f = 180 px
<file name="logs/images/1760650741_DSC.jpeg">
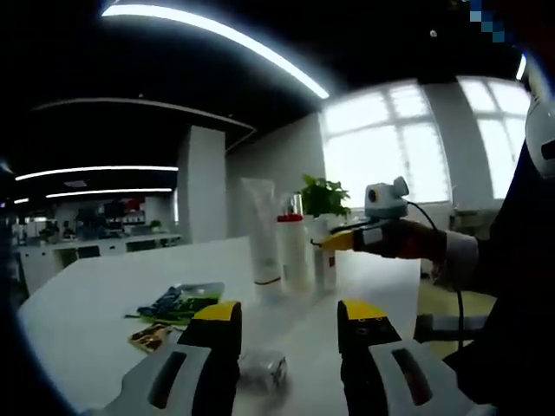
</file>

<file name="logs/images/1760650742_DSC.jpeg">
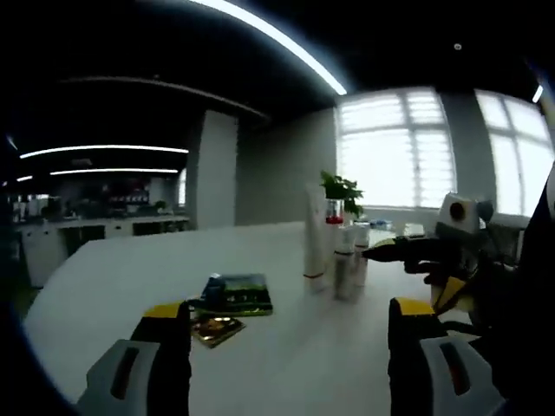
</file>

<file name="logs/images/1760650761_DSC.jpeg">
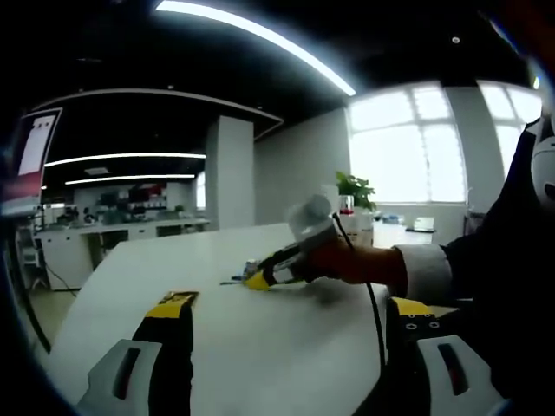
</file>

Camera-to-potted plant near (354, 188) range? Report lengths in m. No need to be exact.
1.1 metres or so.
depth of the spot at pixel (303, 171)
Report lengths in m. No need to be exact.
3.3 metres.
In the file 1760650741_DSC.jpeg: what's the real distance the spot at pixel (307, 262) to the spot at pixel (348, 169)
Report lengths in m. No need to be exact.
Approximately 2.4 metres.
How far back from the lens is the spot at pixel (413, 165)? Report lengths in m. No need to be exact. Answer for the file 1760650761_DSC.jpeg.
I'd estimate 2.0 metres.
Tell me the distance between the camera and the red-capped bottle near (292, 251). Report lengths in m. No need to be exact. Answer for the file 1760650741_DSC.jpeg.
Looks like 0.3 metres.
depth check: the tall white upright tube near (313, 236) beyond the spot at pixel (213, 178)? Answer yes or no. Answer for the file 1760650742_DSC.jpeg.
no
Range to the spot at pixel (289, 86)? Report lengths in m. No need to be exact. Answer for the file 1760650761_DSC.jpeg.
Its depth is about 2.4 metres.
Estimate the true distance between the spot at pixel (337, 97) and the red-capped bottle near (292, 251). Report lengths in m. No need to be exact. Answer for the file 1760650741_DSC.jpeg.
Approximately 3.1 metres.
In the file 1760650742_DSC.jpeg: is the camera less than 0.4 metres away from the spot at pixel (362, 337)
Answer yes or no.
yes
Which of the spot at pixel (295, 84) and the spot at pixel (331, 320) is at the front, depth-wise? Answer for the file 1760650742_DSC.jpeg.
The spot at pixel (331, 320), it seems.
